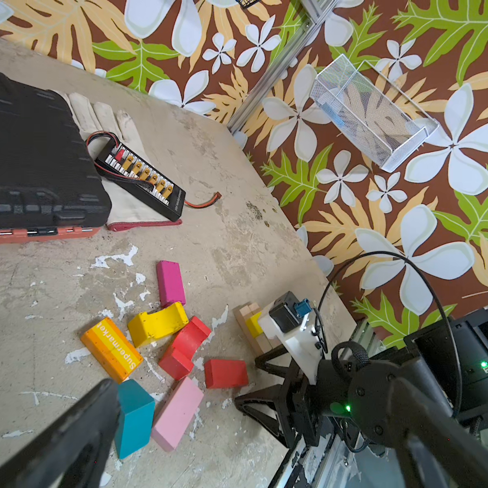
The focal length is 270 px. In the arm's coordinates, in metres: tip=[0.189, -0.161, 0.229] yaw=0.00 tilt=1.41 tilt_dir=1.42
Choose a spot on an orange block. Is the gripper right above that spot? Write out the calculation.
Orange block: pixel (115, 353)
Where the gripper would land: below the picture
Offset right in the picture ≈ 0.000 m
Offset up in the picture ≈ 0.106 m
Picture right, in the arm's axes = (cos(yaw), sin(yaw)) = (cos(0.00), sin(0.00)) = (1.000, 0.000)
Picture up, in the arm's axes = (-sin(yaw), cos(yaw)) = (0.000, 1.000)
Move = offset right * picture right + offset up * picture up = 0.000 * (1.000, 0.000) + 0.106 * (0.000, 1.000) = (0.000, 0.106) m
Target = tip + move = (0.189, -0.161) + (0.000, 0.106) = (0.189, -0.055) m
Distance to move = sqrt(0.000^2 + 0.106^2) = 0.106 m
Lined up (within 0.02 m)? 0.106 >= 0.02, so no
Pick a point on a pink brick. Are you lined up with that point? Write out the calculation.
Pink brick: pixel (175, 417)
Where the gripper would land: below the picture
Offset right in the picture ≈ 0.078 m
Offset up in the picture ≈ 0.069 m
Picture right, in the arm's axes = (cos(yaw), sin(yaw)) = (cos(0.00), sin(0.00)) = (1.000, 0.000)
Picture up, in the arm's axes = (-sin(yaw), cos(yaw)) = (0.000, 1.000)
Move = offset right * picture right + offset up * picture up = 0.078 * (1.000, 0.000) + 0.069 * (0.000, 1.000) = (0.078, 0.069) m
Target = tip + move = (0.189, -0.161) + (0.078, 0.069) = (0.267, -0.092) m
Distance to move = sqrt(0.078^2 + 0.069^2) = 0.104 m
Lined up (within 0.02 m)? 0.104 >= 0.02, so no
